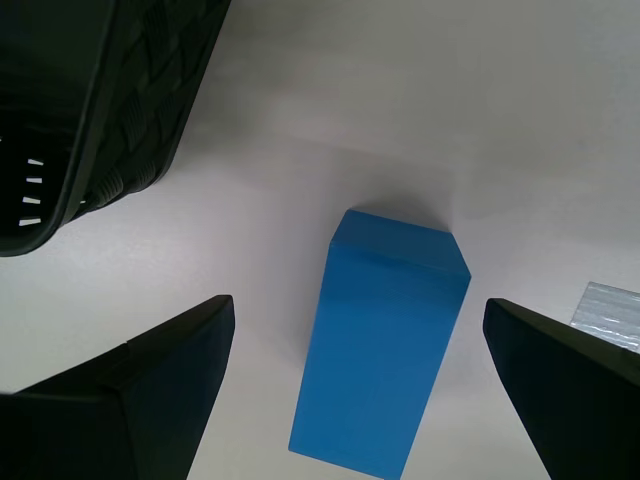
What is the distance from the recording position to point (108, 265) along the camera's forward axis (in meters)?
0.175

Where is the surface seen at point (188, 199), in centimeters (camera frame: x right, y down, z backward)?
(-5.6, -1.7, -15.7)

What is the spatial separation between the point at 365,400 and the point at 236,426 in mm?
100

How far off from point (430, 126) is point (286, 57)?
5.5 centimetres

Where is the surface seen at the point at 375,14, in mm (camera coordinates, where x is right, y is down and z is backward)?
(16, -74, -125)

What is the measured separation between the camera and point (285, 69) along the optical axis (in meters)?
0.135

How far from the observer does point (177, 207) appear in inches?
6.26

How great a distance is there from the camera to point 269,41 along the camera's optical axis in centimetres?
13.3

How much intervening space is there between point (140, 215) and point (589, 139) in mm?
172

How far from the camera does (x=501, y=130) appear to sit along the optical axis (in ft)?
0.430

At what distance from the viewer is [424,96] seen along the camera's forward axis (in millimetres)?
131

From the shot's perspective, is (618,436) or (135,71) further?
(135,71)

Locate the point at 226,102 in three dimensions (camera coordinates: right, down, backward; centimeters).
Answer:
(-3.7, -5.1, -14.2)

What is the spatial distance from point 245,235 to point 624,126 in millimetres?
139

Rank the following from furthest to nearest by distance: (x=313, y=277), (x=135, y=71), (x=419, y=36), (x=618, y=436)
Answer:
1. (x=313, y=277)
2. (x=419, y=36)
3. (x=135, y=71)
4. (x=618, y=436)

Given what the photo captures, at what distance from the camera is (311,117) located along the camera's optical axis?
13.9cm

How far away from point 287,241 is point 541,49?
0.109 metres

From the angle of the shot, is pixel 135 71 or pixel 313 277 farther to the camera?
pixel 313 277

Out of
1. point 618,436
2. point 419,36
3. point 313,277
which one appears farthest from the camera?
point 313,277

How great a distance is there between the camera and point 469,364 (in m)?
0.165

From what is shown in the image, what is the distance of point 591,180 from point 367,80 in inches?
3.32

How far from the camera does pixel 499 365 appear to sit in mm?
97

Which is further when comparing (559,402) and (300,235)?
(300,235)
